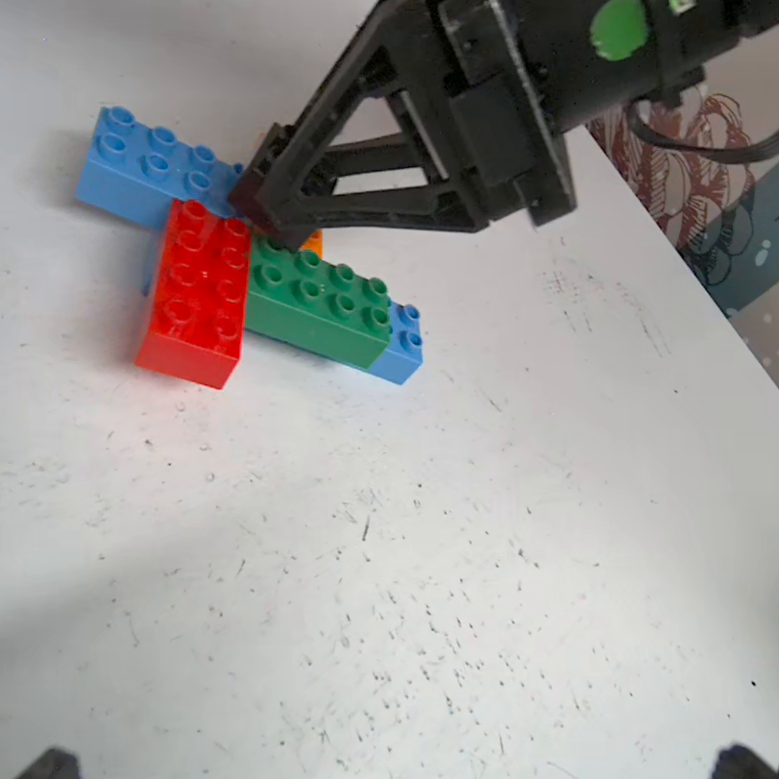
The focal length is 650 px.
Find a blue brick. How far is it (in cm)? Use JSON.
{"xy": [143, 168], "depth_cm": 24.4}
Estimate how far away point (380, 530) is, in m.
0.27
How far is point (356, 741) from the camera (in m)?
0.22
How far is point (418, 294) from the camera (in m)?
0.37
